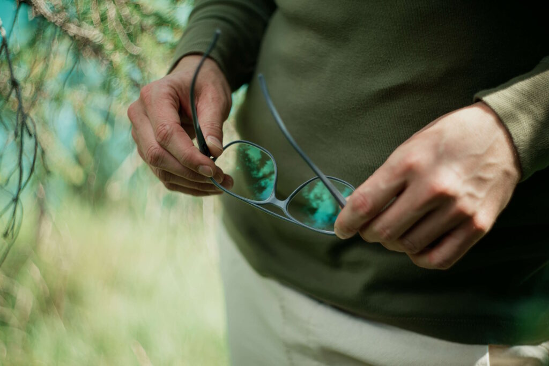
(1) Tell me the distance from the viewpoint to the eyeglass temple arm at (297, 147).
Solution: around 0.483 meters
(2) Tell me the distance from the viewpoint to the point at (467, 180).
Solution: around 0.454 meters
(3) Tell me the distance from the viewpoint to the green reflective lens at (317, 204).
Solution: around 0.566 meters
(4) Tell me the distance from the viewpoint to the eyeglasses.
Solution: around 0.608 meters
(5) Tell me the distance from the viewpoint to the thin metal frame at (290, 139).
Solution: around 0.486 meters
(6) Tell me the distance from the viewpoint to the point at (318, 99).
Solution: around 0.592 meters
